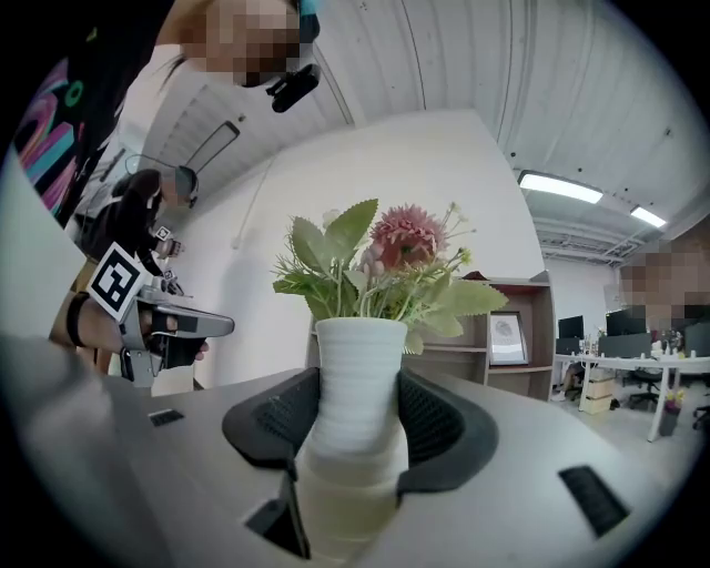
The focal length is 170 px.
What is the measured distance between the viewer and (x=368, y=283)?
105 mm

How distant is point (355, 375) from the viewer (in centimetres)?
8.4

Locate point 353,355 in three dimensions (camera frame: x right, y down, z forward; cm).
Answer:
(-0.2, 3.9, 8.6)

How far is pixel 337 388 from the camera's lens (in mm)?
86

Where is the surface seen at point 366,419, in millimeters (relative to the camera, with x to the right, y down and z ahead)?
(6, 82, 84)

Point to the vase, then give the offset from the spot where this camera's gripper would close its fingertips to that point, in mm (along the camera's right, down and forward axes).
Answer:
[356, 373], offset (7, -4, -23)

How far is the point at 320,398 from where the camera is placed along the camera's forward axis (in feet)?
0.310

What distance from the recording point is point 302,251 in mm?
110

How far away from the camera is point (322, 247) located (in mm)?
109

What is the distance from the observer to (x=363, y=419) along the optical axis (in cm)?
8.4

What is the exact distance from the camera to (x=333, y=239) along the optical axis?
110 millimetres

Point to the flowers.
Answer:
(377, 263)
